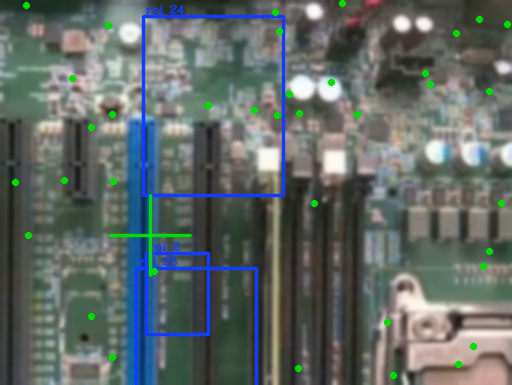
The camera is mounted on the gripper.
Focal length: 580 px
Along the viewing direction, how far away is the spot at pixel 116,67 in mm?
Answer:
195
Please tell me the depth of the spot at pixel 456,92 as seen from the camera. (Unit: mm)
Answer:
207
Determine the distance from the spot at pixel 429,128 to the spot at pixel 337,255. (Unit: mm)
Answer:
55
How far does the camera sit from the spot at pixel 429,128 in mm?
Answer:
204
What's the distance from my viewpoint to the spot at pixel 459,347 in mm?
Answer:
191
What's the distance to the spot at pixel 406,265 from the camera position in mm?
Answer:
198
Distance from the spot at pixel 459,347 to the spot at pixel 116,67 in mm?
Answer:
146
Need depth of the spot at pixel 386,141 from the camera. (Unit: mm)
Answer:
202
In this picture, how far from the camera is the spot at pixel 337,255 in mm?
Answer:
194
